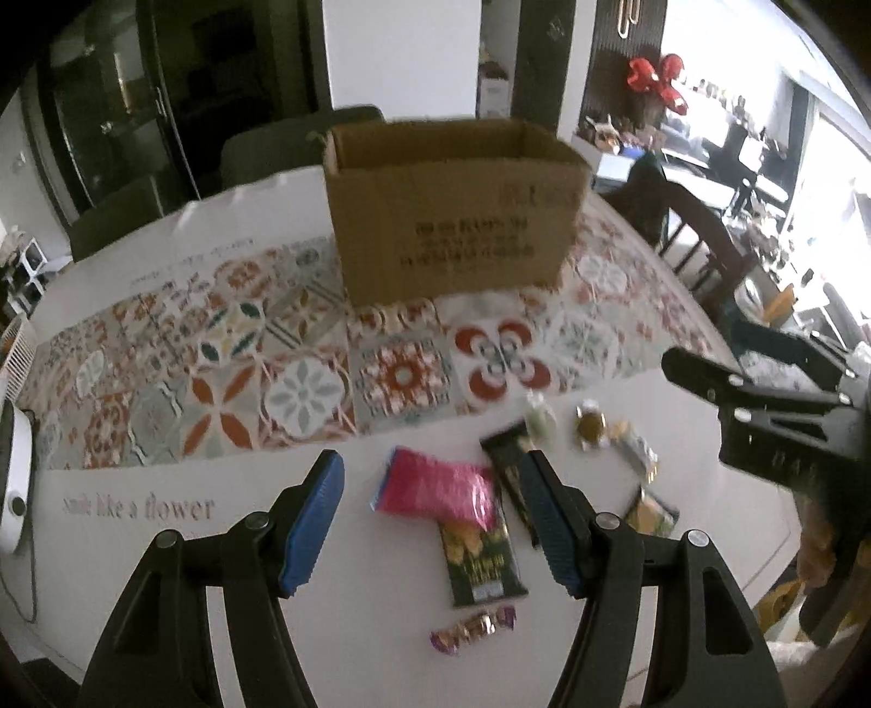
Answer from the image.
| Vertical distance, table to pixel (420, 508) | 3 centimetres |
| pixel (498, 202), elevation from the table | 11 centimetres |
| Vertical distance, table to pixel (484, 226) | 9 centimetres |
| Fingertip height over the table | 12 centimetres |
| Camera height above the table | 24 centimetres |
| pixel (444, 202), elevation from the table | 11 centimetres |
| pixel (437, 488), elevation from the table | 3 centimetres |
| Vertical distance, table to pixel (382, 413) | 0 centimetres |
